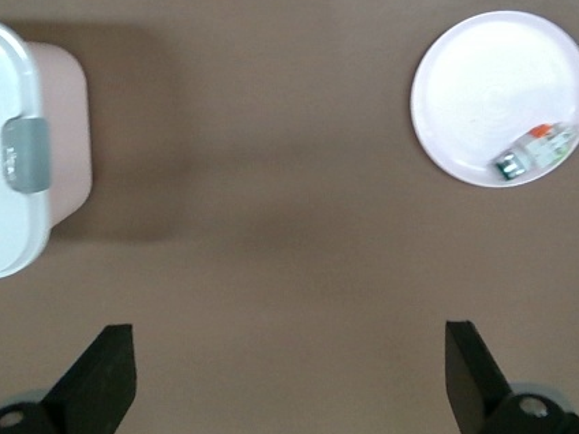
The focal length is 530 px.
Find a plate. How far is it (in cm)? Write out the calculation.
Pixel: (505, 73)
Endpoints: (501, 11), (501, 186)
Size in pixels = 186 − 11 = 175 px
Actual size ≈ 18.4 cm
Depth = focal length × actual size ÷ size in pixels = 530 × 18.4 ÷ 175 = 55.7 cm
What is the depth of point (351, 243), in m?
0.606
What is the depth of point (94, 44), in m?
0.592
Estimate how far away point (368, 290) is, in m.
0.613
